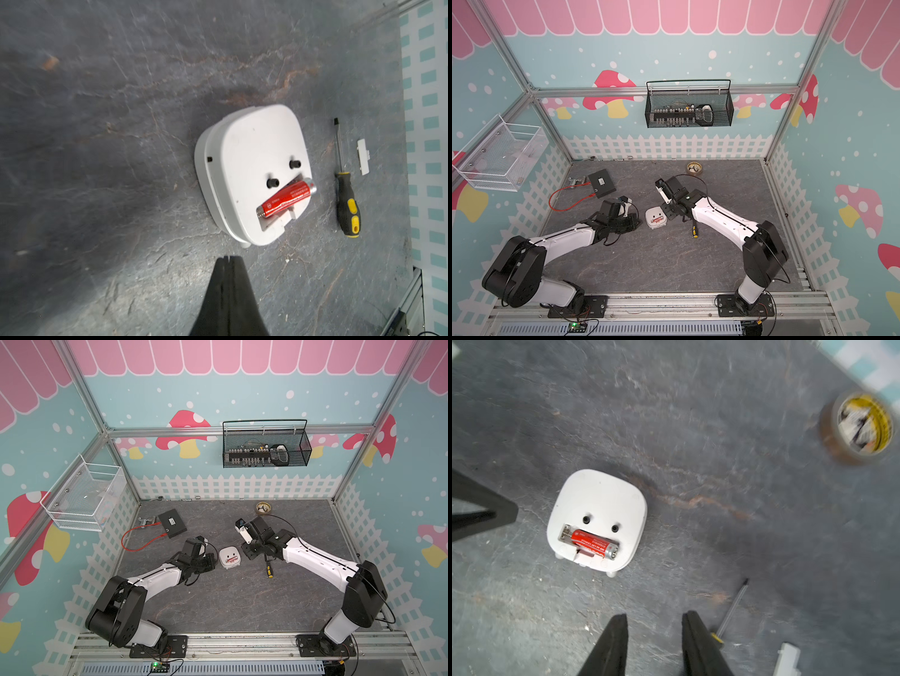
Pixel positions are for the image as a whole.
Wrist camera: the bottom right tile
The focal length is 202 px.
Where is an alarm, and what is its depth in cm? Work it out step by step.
Pixel: (596, 496)
Endpoints: (554, 506), (641, 537)
Apparent size = sqrt((641 - 554)^2 + (537 - 506)^2) = 92 px
Physical size: about 9.1 cm
Depth = focal length * physical size / apparent size = 202 * 9.1 / 92 = 20.0 cm
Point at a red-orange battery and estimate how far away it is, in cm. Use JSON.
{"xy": [592, 542], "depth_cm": 19.5}
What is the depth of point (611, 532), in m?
0.202
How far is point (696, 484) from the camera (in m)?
0.258
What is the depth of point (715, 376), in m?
0.283
